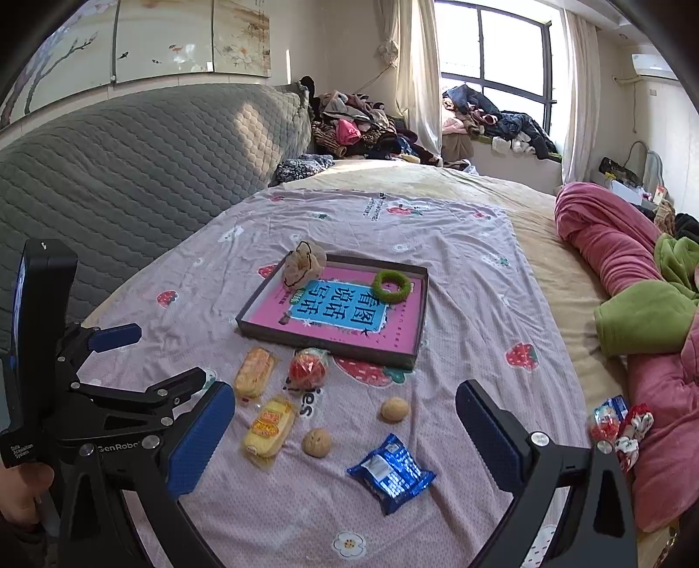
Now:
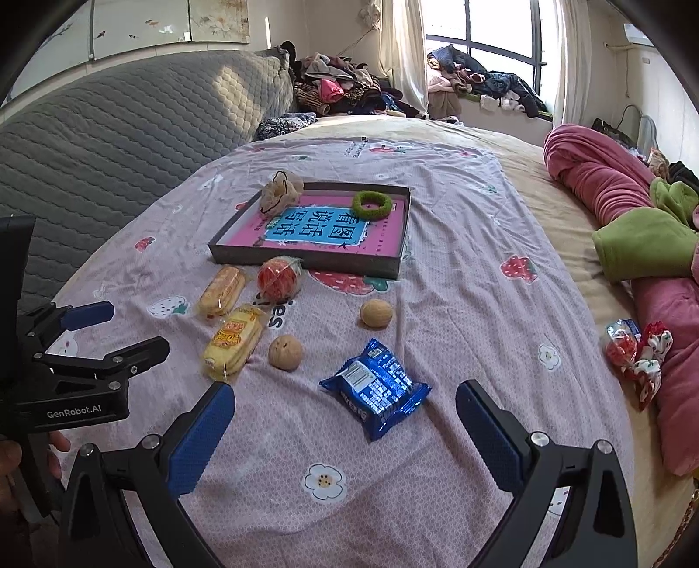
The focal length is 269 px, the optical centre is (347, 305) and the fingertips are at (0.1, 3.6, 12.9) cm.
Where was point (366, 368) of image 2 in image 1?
[386, 461]
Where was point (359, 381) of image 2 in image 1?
[380, 472]
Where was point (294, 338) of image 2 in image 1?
[325, 431]
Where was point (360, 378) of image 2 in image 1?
[380, 470]
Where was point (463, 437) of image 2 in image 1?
[457, 514]
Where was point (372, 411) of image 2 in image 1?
[389, 495]
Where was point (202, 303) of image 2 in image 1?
[237, 387]
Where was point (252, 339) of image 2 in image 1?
[287, 428]
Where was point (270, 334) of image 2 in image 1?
[302, 423]
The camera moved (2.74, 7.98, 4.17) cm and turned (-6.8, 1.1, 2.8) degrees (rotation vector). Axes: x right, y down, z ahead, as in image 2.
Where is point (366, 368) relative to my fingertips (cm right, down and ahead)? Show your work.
Match in image 1: (386, 461)
Lens distortion: too large to triangulate
Depth by eye ≈ 22.6 cm
Right of the camera = (x - centre x) × depth / focal length = (366 - 347) × 22.6 / 269 = 1.6 cm
Down from the camera = (y - centre y) × depth / focal length = (368 - 305) × 22.6 / 269 = 5.3 cm
Offset = (right, down, depth) - fingertips = (1.6, 5.3, 22.6) - (0.1, 3.6, 12.9) = (1.5, 1.7, 9.7) cm
Would closing now pinch that exact spot? no
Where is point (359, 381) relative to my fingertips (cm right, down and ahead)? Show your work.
Match in image 1: (380, 472)
Lens distortion: too large to triangulate
Depth by eye ≈ 21.7 cm
Right of the camera ≈ 1.1 cm
Down from the camera ≈ 6.3 cm
Offset = (right, down, depth) - fingertips = (1.1, 6.3, 21.7) - (0.1, 3.6, 12.9) = (1.0, 2.7, 8.8) cm
Would closing now pinch that exact spot? no
